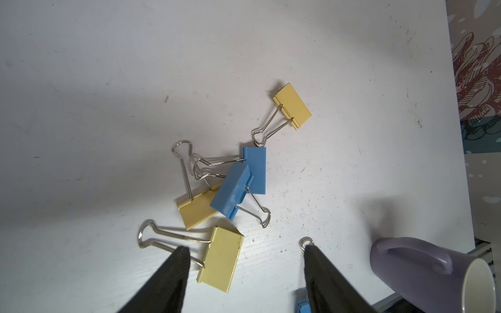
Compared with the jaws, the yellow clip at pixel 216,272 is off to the left.
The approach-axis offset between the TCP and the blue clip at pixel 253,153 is 0.119 metres.
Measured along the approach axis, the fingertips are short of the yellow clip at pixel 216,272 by 0.042 metres.
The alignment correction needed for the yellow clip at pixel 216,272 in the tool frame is 0.030 metres left and 0.088 metres down.
